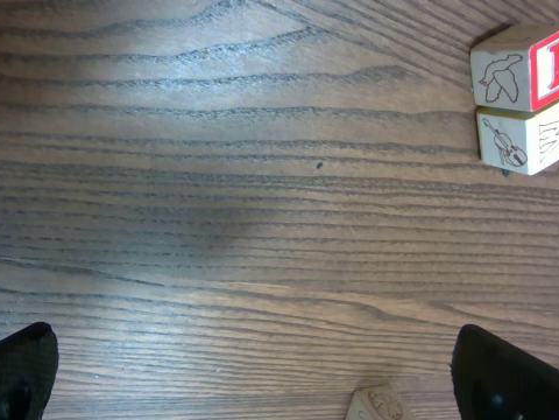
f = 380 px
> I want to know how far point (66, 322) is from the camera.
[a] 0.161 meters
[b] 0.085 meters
[a] 0.161 meters
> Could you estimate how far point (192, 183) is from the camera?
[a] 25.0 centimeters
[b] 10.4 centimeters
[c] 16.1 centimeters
[c] 16.1 centimeters
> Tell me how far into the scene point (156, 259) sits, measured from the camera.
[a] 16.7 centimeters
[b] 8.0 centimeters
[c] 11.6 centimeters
[a] 16.7 centimeters
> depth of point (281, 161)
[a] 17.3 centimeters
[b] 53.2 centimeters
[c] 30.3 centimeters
[a] 17.3 centimeters
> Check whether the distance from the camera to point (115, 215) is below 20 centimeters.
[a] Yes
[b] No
[a] Yes
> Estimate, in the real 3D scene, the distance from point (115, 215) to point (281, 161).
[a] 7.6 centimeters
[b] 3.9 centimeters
[a] 7.6 centimeters
